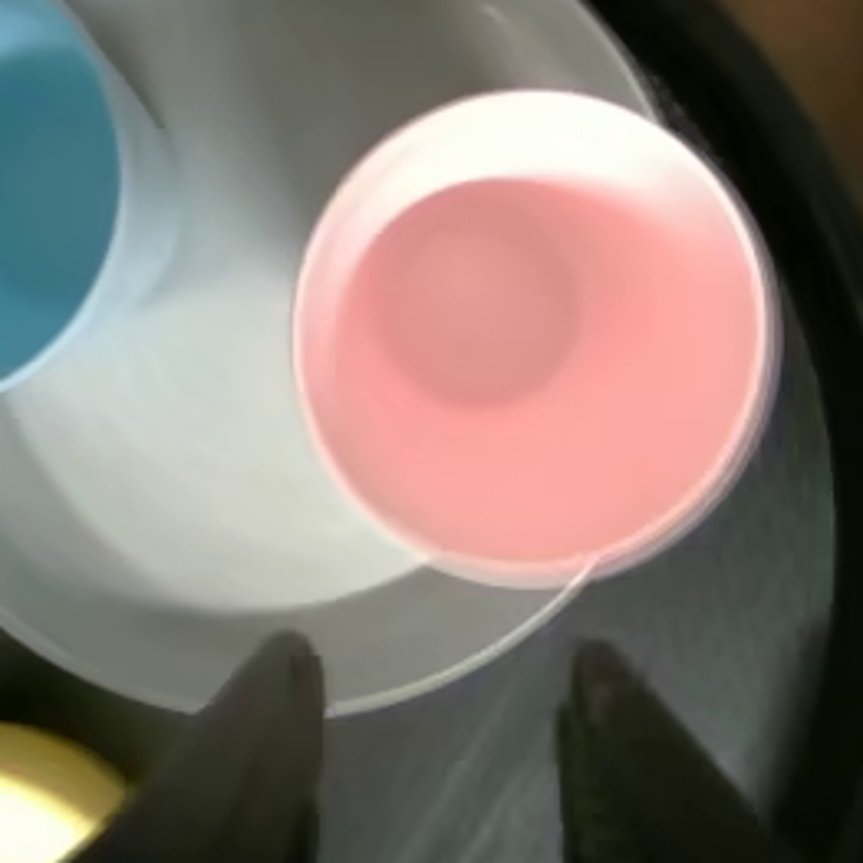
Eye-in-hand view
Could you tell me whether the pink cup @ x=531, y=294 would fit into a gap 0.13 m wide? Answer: Yes.
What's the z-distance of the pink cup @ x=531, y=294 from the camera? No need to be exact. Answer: 10 in.
